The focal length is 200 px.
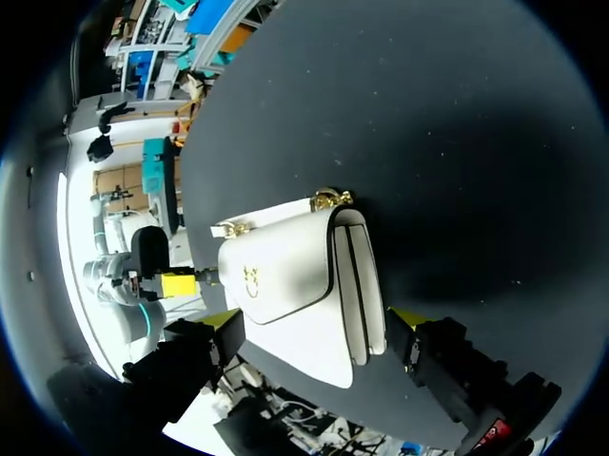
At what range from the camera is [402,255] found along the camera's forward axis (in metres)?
0.138

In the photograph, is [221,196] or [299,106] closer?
[299,106]

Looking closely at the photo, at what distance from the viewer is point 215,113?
316 mm

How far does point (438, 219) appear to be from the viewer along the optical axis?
4.53 inches

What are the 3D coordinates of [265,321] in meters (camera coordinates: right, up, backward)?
(-0.044, -0.076, -0.163)

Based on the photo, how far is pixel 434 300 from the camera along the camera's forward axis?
12.4 centimetres

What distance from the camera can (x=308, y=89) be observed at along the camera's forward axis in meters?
0.162

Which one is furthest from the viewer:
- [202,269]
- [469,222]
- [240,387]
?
[240,387]

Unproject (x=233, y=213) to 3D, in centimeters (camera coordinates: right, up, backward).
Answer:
(-13.2, 3.6, -30.7)

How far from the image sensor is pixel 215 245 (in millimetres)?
399

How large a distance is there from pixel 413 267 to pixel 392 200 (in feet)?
0.166

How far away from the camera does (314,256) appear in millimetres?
120

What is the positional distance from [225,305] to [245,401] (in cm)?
279.2

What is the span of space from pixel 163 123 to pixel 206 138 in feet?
10.649

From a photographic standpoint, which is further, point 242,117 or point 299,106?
point 242,117

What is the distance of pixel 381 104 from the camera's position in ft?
0.401

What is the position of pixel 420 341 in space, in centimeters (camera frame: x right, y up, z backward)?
(4.4, -4.5, -6.8)

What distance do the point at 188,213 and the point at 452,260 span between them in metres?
0.654

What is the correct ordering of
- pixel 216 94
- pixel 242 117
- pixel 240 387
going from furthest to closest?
pixel 240 387 > pixel 216 94 > pixel 242 117

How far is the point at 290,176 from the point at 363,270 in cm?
12.1

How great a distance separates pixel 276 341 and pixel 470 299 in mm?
170

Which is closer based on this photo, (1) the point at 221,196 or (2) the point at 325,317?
(2) the point at 325,317

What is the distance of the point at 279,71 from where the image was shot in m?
0.182
